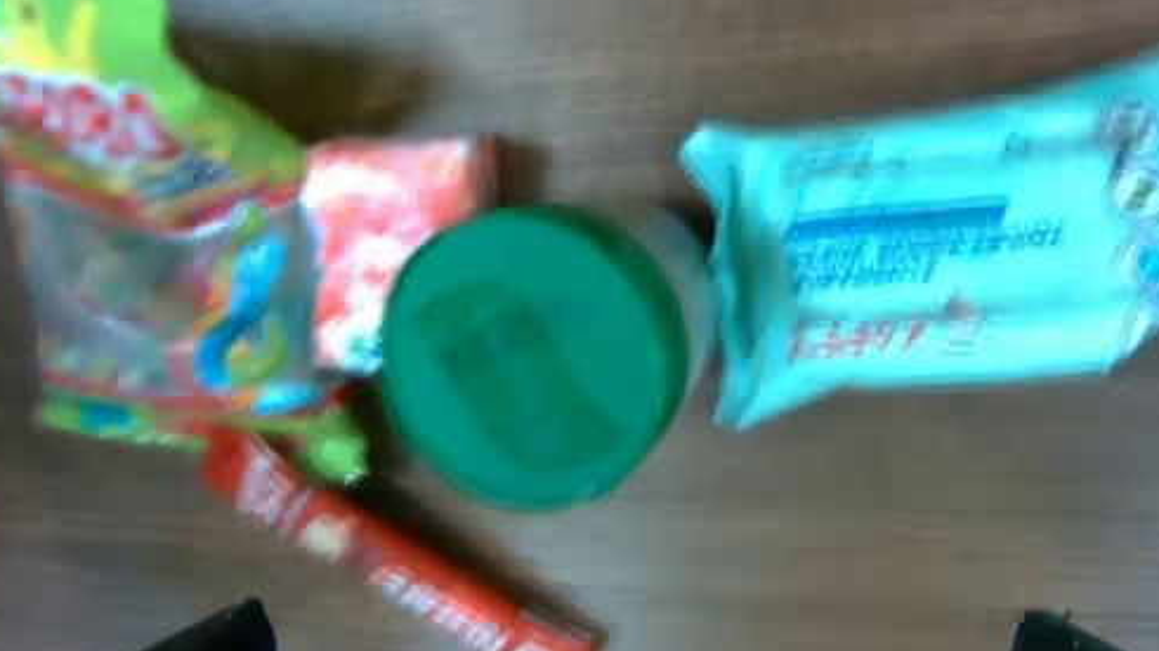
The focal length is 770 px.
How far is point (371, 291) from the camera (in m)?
0.223
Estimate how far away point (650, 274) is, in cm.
15.7
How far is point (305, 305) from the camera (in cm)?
24.2
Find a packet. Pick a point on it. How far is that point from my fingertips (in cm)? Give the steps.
Where the fingertips would meet: at (638, 646), depth ≈ 9.5 cm
Packet: at (968, 241), depth ≈ 17.6 cm
Ahead = object depth - fingertip depth = 17.6 - 9.5 = 8.1 cm
Right of the fingertips ≈ 7.6 cm
Down from the fingertips ≈ -6.3 cm
Straight-line distance = sqrt(ahead^2 + right^2 + down^2) = sqrt(8.1^2 + 7.6^2 + (-6.3)^2) = 12.8 cm
